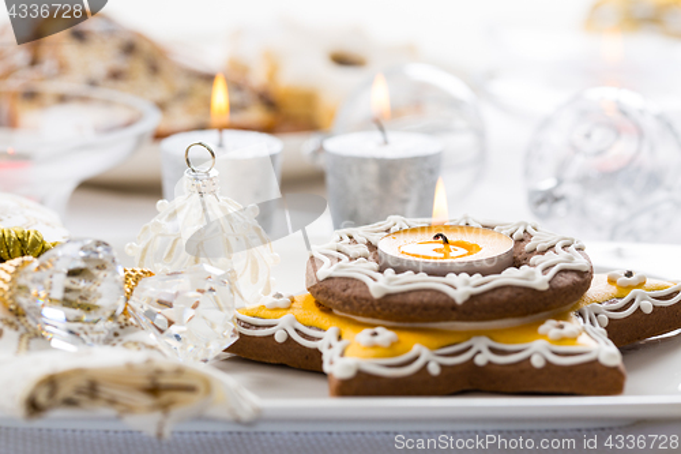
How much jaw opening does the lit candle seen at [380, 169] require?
45 mm
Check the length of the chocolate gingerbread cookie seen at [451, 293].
77 mm
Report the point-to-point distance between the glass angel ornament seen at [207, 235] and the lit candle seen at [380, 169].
96 mm
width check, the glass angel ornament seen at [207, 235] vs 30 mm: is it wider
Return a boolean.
True
